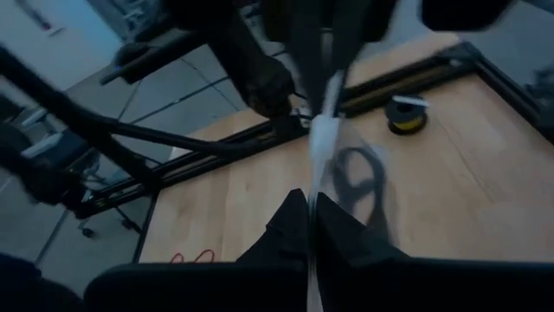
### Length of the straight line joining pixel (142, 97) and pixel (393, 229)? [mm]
3634 millimeters

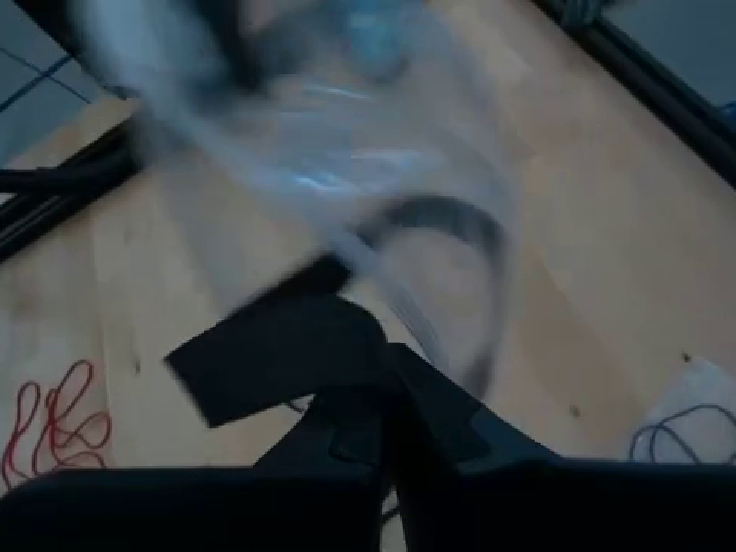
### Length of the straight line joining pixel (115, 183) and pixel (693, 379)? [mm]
586 millimeters

